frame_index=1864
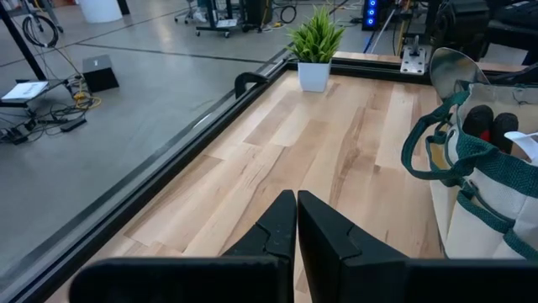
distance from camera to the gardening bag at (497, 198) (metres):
0.19
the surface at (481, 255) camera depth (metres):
0.21
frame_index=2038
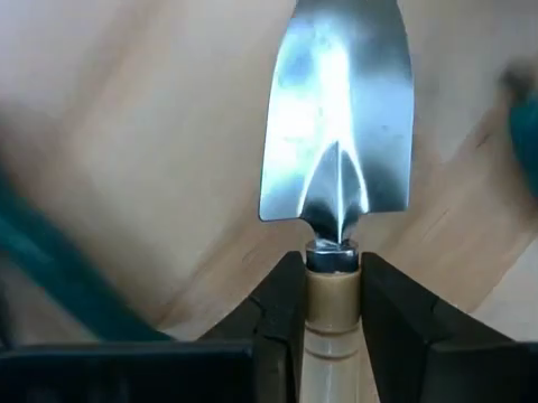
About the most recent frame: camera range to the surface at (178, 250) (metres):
0.11
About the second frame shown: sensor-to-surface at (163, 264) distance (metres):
0.11
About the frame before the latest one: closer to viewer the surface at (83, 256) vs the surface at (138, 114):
surface at (83, 256)
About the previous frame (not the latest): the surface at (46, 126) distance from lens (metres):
2.42
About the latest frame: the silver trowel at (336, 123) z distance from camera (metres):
0.09
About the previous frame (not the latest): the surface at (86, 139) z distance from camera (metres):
2.17
